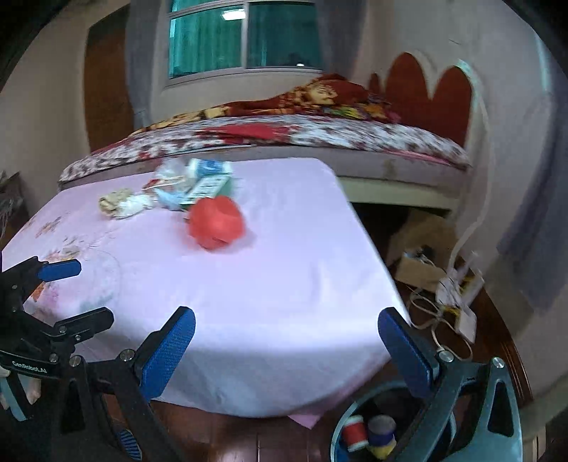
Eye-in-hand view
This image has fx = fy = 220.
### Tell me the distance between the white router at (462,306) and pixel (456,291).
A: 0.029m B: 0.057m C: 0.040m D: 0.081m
D: 0.081m

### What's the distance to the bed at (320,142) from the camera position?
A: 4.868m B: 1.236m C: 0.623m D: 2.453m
C: 0.623m

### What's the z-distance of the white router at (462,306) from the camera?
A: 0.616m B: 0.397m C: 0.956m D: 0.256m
A: 0.616m

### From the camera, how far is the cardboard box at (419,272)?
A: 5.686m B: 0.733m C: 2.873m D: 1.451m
B: 0.733m

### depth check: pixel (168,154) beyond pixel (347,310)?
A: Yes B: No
A: Yes

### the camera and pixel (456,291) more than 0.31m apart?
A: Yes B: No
A: Yes

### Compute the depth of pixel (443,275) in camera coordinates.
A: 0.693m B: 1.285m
A: 0.693m

